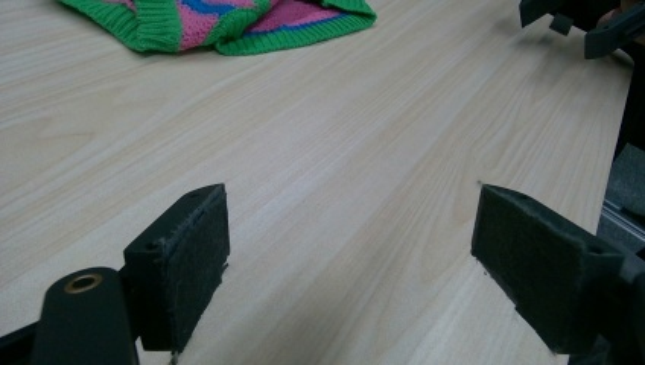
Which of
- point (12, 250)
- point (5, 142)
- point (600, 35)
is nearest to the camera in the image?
point (12, 250)

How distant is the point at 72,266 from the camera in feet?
0.420

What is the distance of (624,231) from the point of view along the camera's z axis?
3.700 feet

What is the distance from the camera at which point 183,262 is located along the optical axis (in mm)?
66

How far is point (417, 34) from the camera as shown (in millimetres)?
291

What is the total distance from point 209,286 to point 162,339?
1.6 centimetres

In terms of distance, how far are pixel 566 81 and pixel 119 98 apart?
35.4 cm

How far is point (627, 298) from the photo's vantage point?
6.0 centimetres

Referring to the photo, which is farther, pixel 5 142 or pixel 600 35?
pixel 600 35

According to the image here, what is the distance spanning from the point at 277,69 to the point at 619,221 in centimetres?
143.6

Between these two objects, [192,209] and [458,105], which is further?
[458,105]

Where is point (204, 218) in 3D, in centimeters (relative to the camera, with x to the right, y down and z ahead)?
(-2.7, 0.8, 7.4)

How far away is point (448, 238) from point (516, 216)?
0.316 ft

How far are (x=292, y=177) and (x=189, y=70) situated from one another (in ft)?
0.331

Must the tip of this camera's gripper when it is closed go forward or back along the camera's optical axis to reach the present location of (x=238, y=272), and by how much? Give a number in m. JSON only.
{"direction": "forward", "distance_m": 0.026}

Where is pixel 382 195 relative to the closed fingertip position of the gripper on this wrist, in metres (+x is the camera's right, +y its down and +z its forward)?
(0.023, -0.001, 0.066)

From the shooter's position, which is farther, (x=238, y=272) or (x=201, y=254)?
(x=238, y=272)

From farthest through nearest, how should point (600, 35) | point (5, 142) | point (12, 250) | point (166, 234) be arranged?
point (600, 35) > point (5, 142) > point (12, 250) > point (166, 234)

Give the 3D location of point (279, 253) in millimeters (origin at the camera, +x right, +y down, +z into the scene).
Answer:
(-20, 32, 149)

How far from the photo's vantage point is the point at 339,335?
13.3 cm

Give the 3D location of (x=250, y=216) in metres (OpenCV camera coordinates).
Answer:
(-0.034, 0.016, 0.156)

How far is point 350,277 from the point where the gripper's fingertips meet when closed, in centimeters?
5.0

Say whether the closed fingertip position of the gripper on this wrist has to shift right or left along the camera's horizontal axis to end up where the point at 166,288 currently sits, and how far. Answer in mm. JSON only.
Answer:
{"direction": "left", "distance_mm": 39}

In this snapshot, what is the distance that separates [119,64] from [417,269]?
20.6 cm

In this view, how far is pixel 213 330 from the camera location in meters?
0.125

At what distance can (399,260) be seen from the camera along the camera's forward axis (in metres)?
0.158

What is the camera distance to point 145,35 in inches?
7.82
